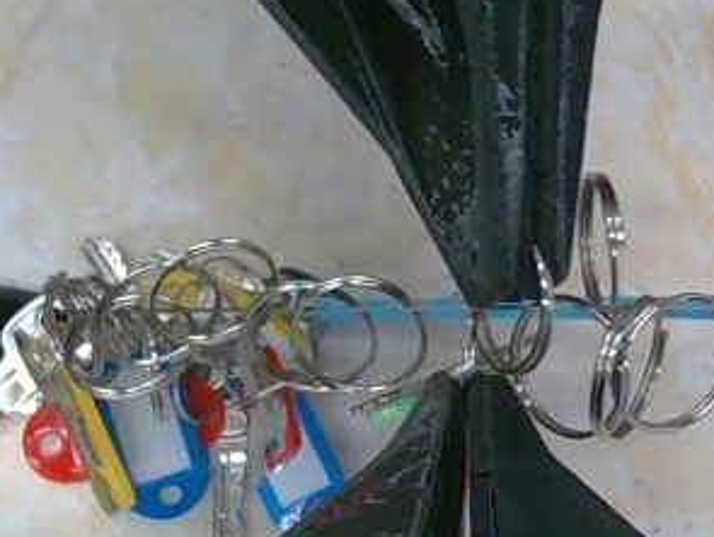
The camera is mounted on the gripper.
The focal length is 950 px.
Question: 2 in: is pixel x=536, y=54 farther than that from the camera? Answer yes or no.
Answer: yes

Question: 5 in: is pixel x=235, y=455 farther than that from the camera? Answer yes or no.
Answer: yes

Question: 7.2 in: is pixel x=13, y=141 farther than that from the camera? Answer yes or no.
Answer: yes

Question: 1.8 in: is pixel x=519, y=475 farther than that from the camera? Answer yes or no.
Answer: yes

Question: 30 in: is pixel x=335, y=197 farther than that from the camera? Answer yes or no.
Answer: no

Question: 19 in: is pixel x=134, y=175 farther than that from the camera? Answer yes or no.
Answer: no

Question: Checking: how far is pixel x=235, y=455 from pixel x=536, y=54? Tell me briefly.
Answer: The Euclidean distance from pixel x=235, y=455 to pixel x=536, y=54 measures 7 in.

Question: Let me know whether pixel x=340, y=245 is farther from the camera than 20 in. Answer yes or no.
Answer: no

